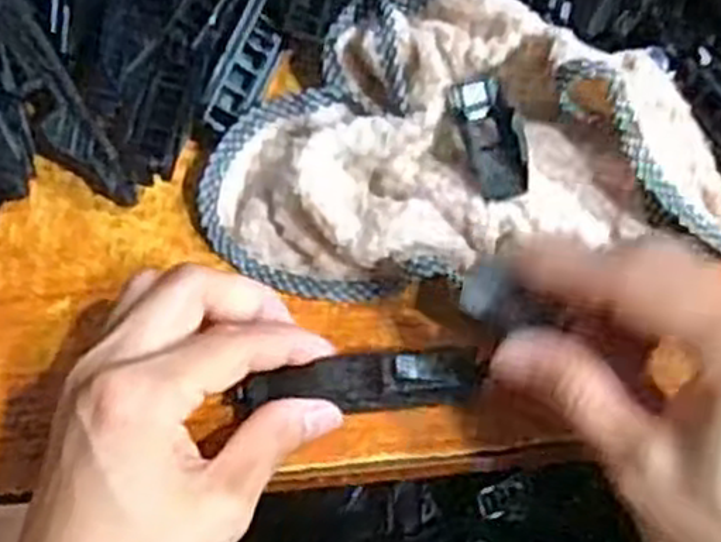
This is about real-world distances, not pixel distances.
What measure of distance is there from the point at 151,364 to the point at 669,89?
7.89 inches

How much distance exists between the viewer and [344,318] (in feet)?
1.14

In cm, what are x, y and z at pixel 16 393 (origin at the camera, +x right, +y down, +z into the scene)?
(-11.6, 4.2, 34.0)

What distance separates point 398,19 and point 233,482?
0.546ft

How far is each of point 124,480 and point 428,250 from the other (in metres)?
0.12

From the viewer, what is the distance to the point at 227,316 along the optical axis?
320mm

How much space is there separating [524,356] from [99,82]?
171 millimetres

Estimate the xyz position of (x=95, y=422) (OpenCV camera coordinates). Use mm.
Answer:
(-73, 42, 275)

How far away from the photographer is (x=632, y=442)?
0.880 feet

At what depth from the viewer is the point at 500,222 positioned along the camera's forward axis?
13.40 inches

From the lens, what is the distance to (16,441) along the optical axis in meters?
0.33

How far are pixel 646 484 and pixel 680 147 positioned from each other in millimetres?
138

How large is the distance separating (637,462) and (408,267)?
0.10 metres

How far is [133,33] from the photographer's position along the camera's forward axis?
0.35m

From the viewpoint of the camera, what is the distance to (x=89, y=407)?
27.6 centimetres

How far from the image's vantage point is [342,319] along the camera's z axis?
0.35m

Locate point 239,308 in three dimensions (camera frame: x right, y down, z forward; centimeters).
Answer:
(-3.9, 1.2, 32.2)

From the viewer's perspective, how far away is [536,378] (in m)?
0.29
